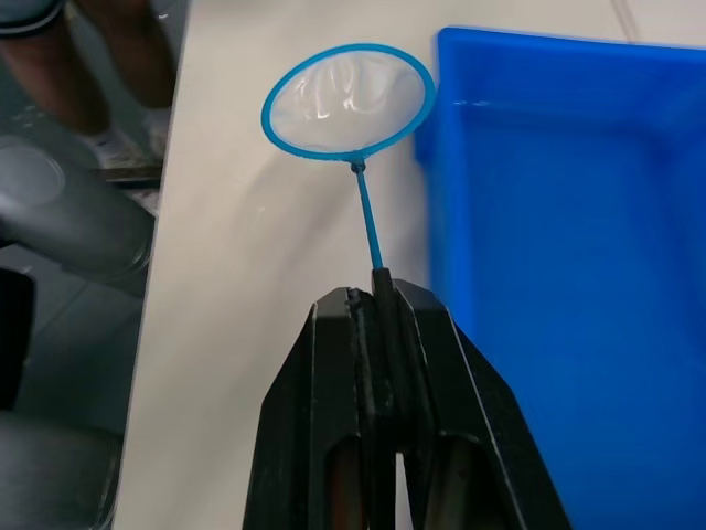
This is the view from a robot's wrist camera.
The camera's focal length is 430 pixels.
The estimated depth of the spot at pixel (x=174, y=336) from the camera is 0.232 meters.
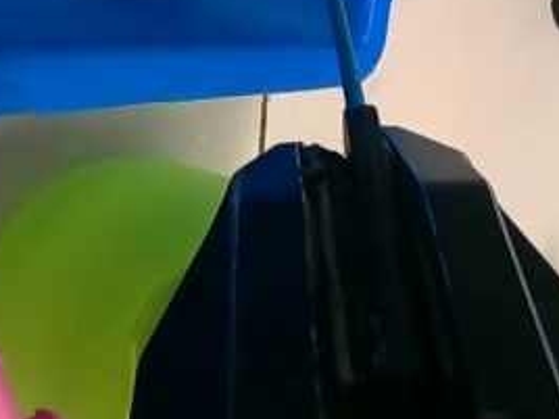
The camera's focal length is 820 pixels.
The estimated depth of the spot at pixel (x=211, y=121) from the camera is 0.276 meters.
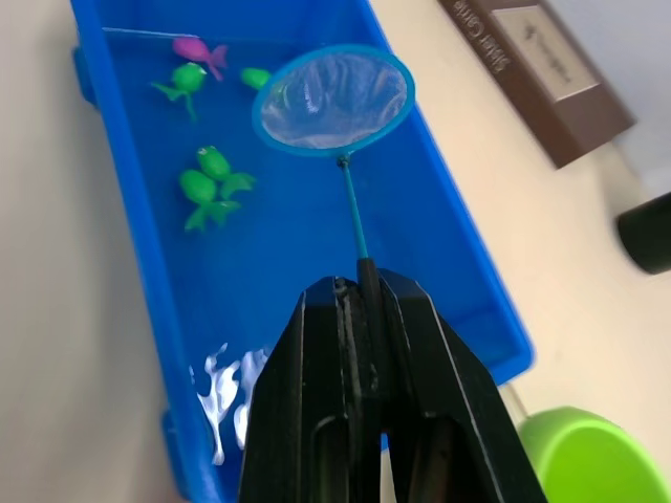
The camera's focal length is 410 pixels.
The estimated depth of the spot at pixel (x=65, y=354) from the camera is 0.183 meters.
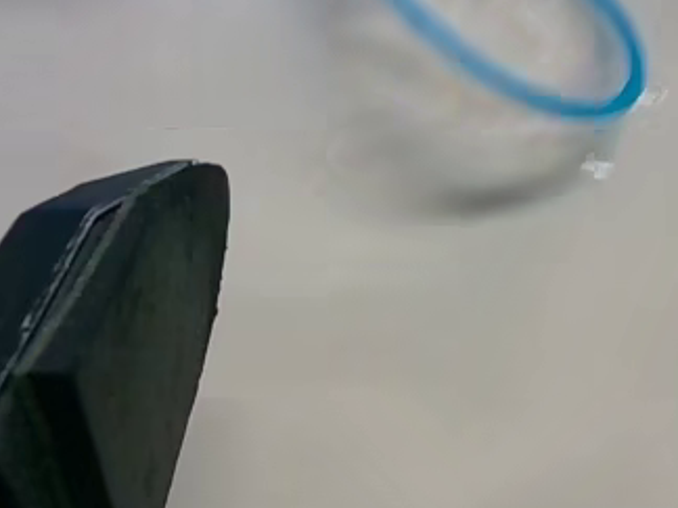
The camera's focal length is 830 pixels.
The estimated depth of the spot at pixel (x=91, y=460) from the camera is 0.064 meters.
